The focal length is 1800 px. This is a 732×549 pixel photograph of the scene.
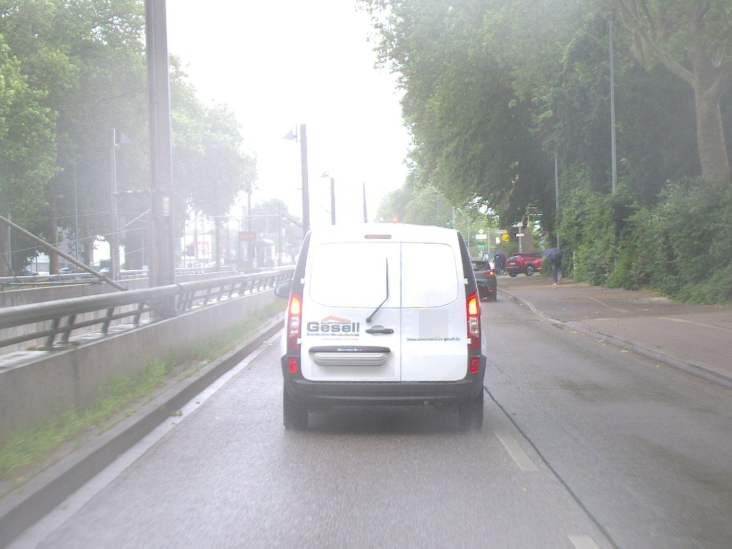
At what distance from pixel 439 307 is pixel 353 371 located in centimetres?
87

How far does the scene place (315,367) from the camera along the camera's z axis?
1463cm

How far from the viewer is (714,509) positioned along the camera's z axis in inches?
437

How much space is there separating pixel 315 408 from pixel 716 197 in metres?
36.5

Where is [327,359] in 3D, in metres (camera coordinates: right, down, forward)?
(-0.32, 0.68, 14.62)

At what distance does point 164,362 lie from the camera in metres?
18.7

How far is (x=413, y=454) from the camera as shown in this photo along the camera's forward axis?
14.4 metres

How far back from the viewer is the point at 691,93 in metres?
53.4

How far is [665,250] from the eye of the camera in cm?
6096

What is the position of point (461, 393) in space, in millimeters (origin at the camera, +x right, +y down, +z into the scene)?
(774, 950, 14521)

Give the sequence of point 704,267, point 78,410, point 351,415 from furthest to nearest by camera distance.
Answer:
point 704,267
point 351,415
point 78,410

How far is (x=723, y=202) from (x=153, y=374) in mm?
32965

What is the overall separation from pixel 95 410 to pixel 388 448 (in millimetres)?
2446

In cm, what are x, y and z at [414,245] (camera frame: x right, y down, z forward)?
(39, -23, 1469)

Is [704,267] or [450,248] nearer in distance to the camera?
[450,248]

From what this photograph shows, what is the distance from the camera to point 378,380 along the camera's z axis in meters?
14.6

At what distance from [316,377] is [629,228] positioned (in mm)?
52811

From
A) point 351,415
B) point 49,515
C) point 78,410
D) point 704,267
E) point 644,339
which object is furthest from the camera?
point 704,267

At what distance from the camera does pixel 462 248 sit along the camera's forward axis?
48.2ft

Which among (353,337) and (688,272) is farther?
(688,272)

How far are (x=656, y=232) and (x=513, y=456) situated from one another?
40.2 meters

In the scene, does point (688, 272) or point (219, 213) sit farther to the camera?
point (688, 272)

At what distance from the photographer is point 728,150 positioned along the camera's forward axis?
165 feet
